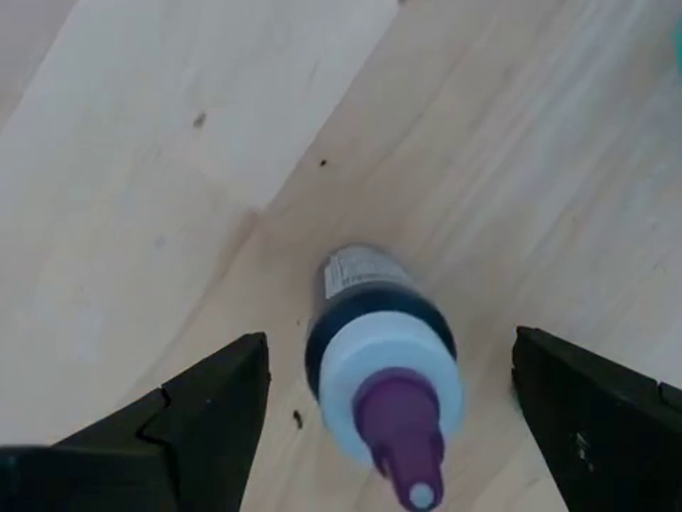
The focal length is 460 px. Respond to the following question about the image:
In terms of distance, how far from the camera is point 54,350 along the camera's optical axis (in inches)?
7.06

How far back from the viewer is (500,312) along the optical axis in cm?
18.6

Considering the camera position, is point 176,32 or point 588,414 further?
point 176,32

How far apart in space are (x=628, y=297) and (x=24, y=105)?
0.802 feet

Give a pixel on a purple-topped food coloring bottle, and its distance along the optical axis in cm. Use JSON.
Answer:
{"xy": [384, 373], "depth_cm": 8.3}

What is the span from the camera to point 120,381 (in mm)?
182

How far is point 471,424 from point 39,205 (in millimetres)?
191

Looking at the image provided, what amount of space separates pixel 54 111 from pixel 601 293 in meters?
0.222

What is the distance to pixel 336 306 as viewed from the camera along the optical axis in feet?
0.347

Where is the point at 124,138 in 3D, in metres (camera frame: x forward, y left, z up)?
(0.170, 0.080, 0.043)

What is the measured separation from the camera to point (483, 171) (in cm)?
17.8

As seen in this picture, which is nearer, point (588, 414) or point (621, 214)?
point (588, 414)

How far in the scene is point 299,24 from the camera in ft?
0.552

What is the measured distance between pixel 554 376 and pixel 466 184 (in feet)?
0.346

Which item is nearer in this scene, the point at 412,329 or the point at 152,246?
the point at 412,329

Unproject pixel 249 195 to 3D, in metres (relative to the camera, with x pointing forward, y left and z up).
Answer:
(0.175, 0.035, 0.023)

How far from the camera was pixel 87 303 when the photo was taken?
0.583 feet

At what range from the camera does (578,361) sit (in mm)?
83
